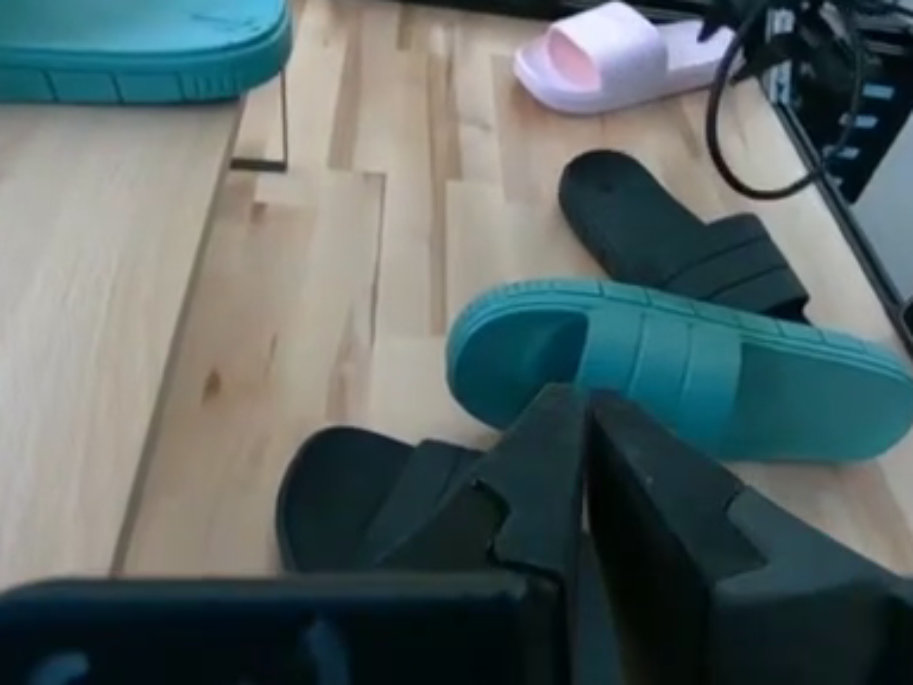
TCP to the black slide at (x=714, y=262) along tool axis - 36 cm
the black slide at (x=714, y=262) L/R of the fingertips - Right
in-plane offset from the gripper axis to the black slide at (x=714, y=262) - Right by 11 cm, then down by 10 cm
